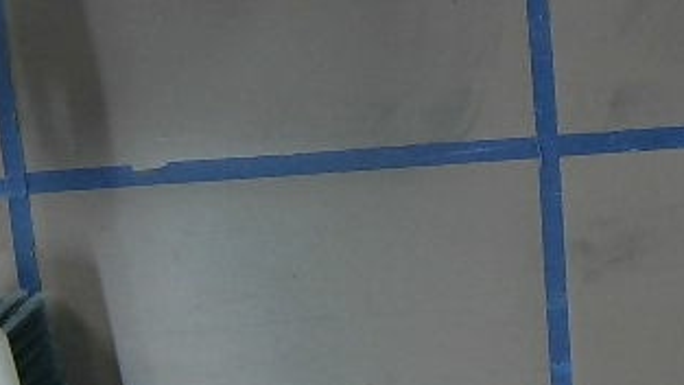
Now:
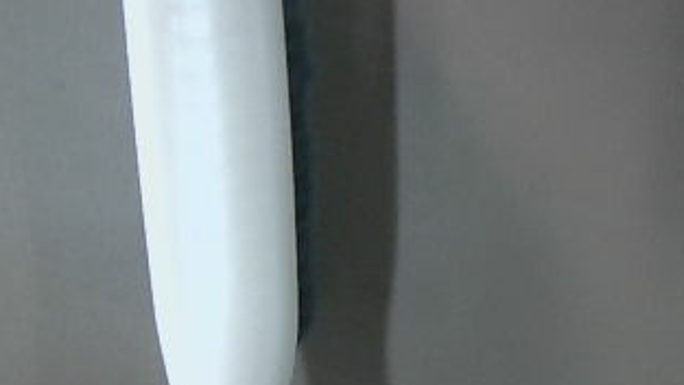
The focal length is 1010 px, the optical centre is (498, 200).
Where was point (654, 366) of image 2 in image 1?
out of view
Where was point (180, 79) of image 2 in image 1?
out of view
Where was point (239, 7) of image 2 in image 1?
out of view
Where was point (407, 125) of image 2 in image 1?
out of view
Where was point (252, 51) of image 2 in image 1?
out of view
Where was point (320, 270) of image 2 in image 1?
out of view
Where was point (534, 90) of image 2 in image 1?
out of view
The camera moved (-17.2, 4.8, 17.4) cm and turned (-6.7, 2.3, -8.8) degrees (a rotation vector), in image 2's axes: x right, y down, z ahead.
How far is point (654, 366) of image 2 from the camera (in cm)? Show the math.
In image 1: out of view, so can't triangulate
Estimated depth ≈ 32.3 cm
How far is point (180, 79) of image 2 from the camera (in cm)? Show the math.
In image 1: out of view, so can't triangulate
Estimated depth ≈ 24.4 cm
